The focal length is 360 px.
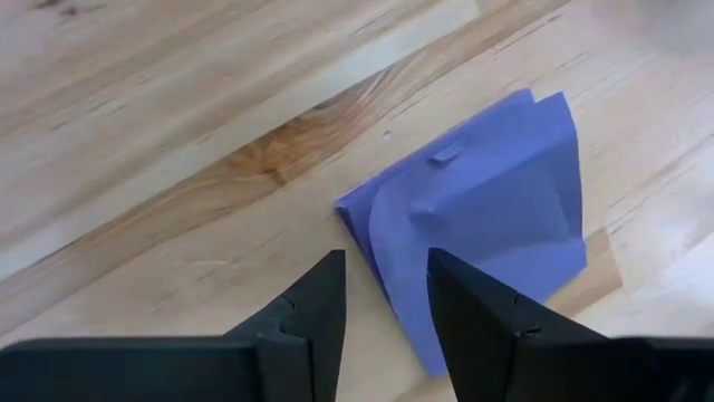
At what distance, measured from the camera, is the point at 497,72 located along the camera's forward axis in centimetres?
11.9

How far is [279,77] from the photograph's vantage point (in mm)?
100

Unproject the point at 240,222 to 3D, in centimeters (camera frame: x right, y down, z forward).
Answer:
(-3.4, 0.5, 10.4)

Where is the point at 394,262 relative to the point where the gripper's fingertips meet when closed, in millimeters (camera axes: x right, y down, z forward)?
(1, 0, 9)

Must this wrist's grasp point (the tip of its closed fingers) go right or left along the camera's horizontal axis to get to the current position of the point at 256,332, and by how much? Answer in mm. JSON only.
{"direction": "left", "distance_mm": 27}

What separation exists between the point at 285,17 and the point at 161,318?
92 mm

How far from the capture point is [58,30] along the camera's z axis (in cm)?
8.5

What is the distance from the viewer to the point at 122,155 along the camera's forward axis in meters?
0.093

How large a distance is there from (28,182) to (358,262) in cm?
9.0

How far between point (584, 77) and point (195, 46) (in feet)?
0.421

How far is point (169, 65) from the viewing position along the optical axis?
0.303 feet

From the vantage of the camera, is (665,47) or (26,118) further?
(665,47)

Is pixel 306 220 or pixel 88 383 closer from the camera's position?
pixel 88 383

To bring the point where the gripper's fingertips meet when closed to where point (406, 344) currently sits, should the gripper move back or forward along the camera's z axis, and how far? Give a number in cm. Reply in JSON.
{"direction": "forward", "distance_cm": 1.8}

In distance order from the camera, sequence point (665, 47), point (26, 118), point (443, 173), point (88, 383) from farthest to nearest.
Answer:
point (665, 47), point (443, 173), point (26, 118), point (88, 383)

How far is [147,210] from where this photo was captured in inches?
3.82

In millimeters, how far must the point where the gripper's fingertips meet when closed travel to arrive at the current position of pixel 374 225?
14

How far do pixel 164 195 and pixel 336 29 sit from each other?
0.218ft

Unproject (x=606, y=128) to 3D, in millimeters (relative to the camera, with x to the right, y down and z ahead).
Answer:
(94, -29, 136)

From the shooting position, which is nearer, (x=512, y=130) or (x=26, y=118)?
(x=26, y=118)

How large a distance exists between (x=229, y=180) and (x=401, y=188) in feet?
0.168

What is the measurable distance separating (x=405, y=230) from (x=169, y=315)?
7.5 cm

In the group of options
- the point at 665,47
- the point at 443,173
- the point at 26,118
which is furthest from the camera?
the point at 665,47

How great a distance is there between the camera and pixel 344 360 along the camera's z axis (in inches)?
4.79

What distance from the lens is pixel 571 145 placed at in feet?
0.430

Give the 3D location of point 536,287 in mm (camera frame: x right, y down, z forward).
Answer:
(68, 32, 138)

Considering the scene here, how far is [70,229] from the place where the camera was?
9.3 cm
